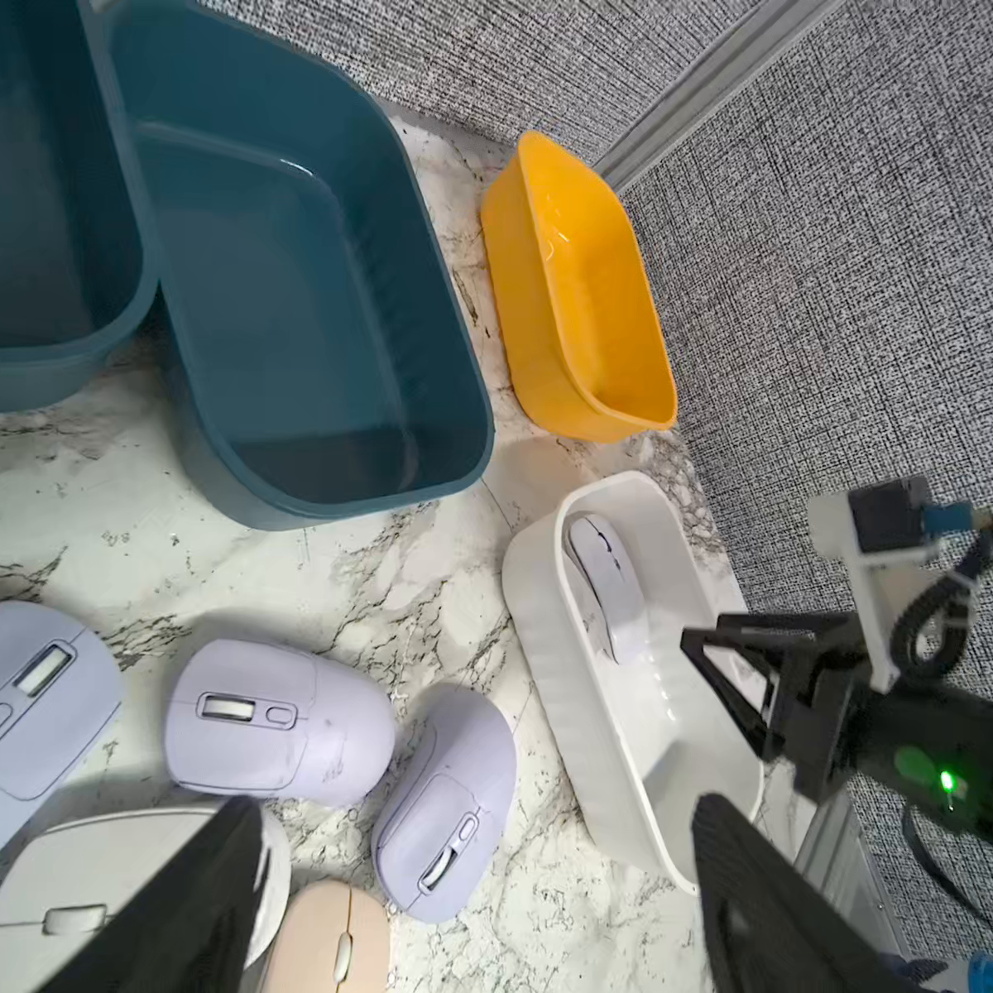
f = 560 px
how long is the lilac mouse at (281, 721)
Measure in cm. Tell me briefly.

About 9.5 centimeters, I think.

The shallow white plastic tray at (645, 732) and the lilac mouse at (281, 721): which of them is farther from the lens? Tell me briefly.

The shallow white plastic tray, I'd say.

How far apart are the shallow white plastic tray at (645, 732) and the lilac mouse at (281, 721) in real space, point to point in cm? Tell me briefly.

Approximately 30.6 centimeters.

